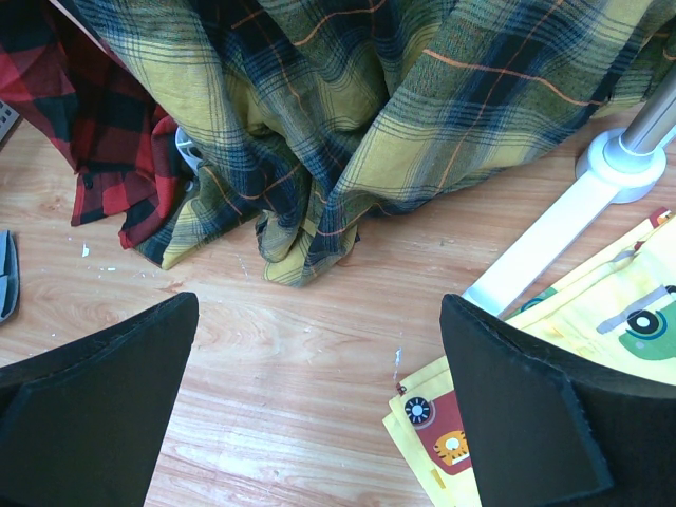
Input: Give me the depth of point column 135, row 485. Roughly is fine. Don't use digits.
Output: Eleven centimetres
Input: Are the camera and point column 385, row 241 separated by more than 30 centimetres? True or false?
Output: True
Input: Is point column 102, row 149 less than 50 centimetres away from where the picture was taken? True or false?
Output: True
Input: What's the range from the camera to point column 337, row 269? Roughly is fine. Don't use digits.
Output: Thirty-six centimetres
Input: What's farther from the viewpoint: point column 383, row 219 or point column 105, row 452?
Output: Point column 383, row 219
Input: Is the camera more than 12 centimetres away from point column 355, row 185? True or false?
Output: True
